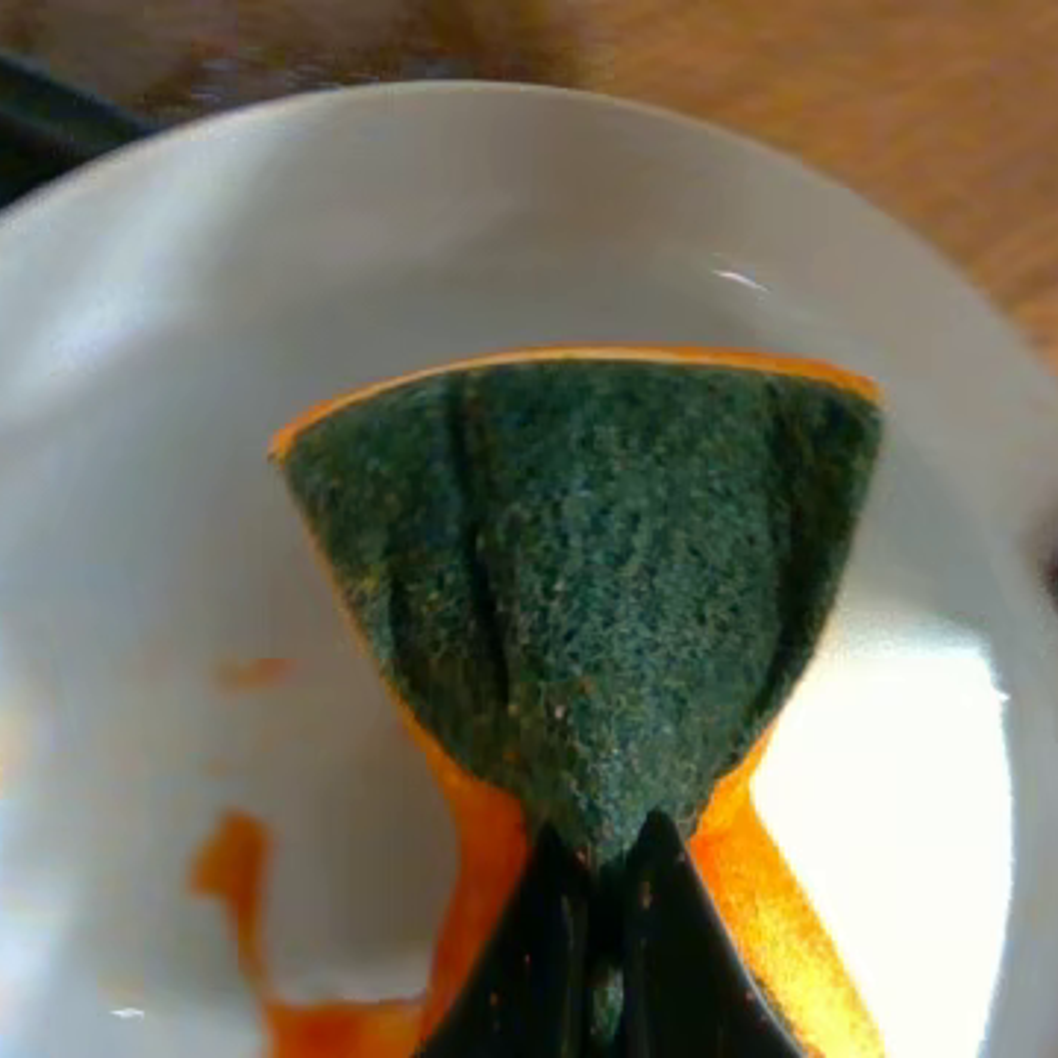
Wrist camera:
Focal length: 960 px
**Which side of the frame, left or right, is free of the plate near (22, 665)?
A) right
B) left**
A)

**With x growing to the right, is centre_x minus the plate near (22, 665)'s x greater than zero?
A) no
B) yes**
B)

